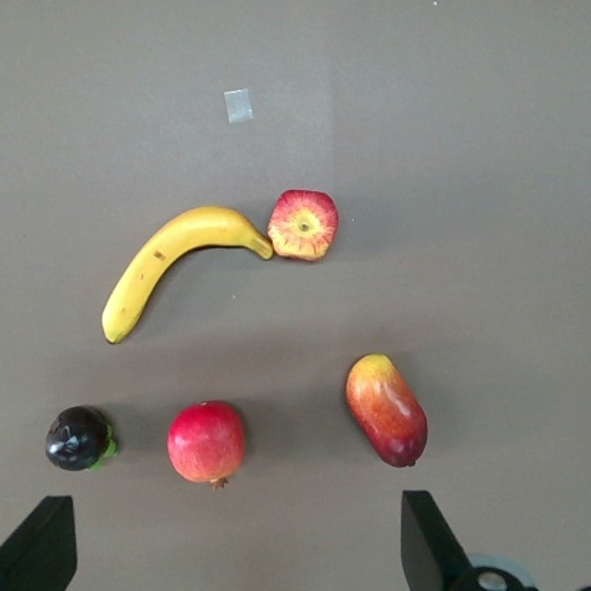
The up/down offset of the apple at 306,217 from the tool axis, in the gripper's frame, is 103 mm up.
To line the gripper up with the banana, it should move 58 mm left and 96 mm up.
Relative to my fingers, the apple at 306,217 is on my right.
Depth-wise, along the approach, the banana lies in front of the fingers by 366 mm.
